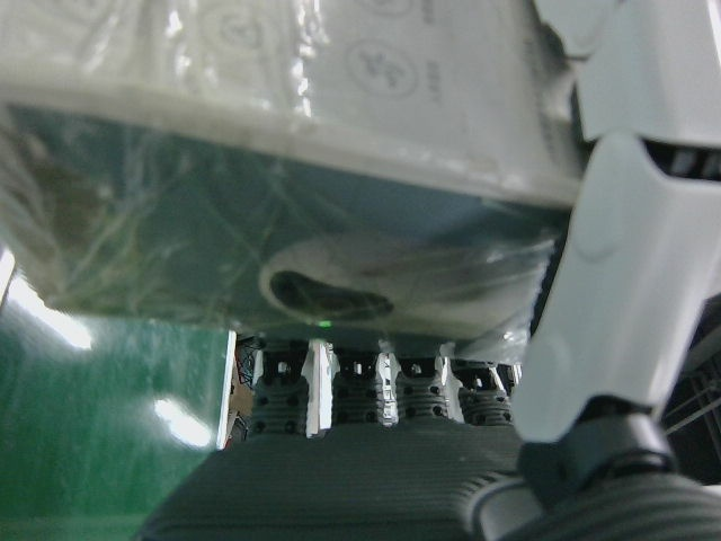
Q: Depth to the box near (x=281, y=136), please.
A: 10.6 cm
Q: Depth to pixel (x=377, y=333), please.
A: 16.3 cm
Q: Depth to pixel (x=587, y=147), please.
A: 11.8 cm
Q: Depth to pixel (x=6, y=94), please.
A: 10.0 cm
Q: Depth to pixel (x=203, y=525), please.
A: 11.4 cm
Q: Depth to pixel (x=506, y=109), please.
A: 11.8 cm
